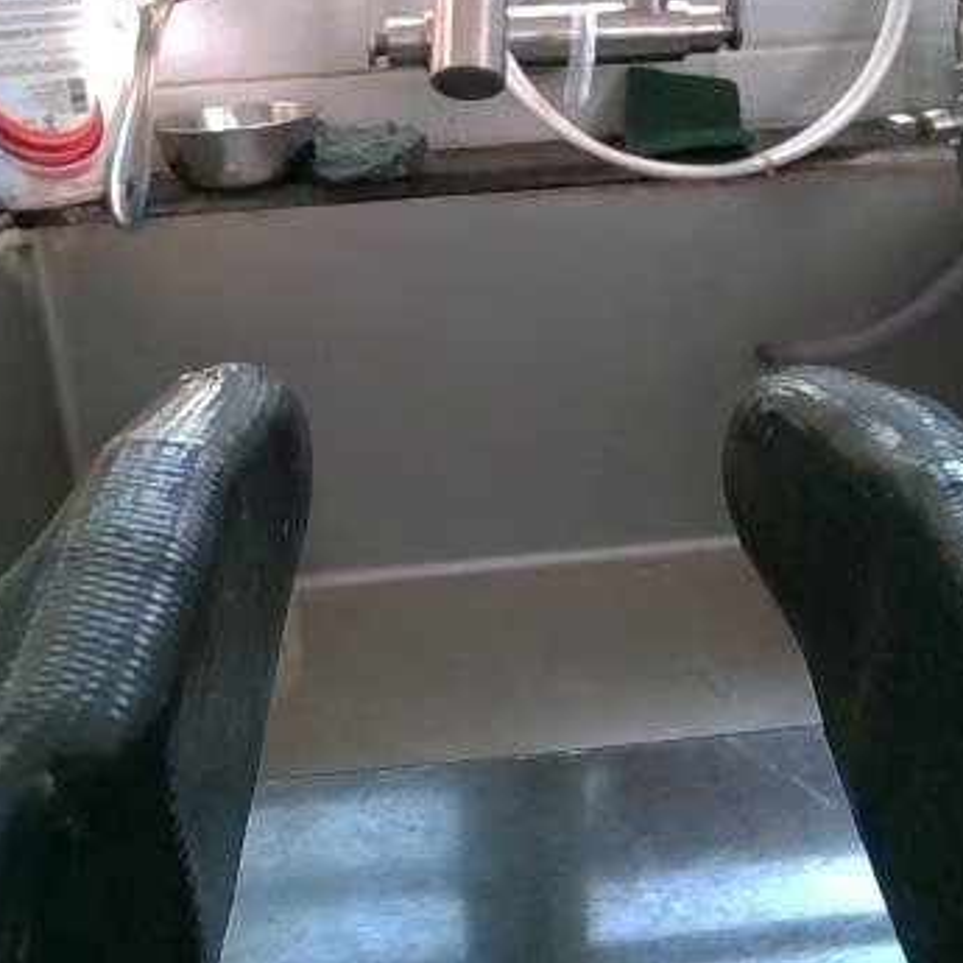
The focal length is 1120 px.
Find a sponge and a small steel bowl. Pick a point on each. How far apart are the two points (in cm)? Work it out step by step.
Sponge: at (679, 115), depth ~ 59.2 cm
Small steel bowl: at (227, 146), depth ~ 55.2 cm
Gap across the image ~ 23.3 cm
Depth gap = 59.2 - 55.2 = 4.0 cm
Distance = sqrt(gap across the image**2 + depth gap**2) = sqrt(23.3**2 + 4.0**2) = 23.6 cm
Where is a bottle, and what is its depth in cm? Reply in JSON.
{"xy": [15, 34], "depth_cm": 52.2}
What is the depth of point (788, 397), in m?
0.097
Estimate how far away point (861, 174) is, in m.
0.573
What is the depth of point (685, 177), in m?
0.547
